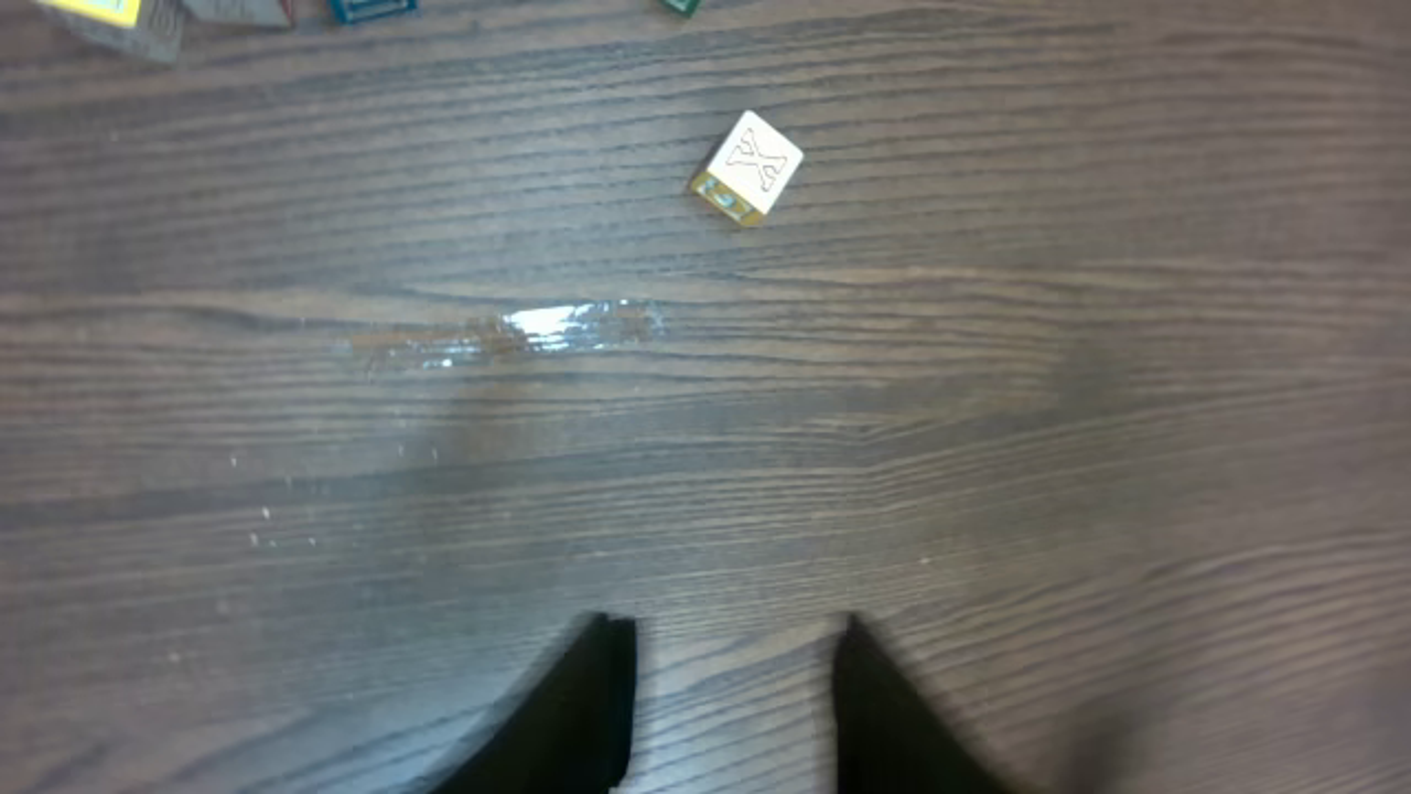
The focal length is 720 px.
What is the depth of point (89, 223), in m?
0.25
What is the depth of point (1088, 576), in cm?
37.8
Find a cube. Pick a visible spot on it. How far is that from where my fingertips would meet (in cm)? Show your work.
Where the fingertips would meet: at (700, 652), depth ≈ 9.5 cm
Cube: at (752, 166), depth ≈ 28.4 cm
Ahead = object depth − fingertip depth = 28.4 − 9.5 = 18.9 cm
Right of the fingertips ≈ 1.9 cm
Down from the fingertips ≈ -12.6 cm
Straight-line distance = √(ahead² + right² + down²) = √(18.9² + 1.9² + (-12.6)²) = 22.8 cm
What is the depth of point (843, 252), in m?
0.33
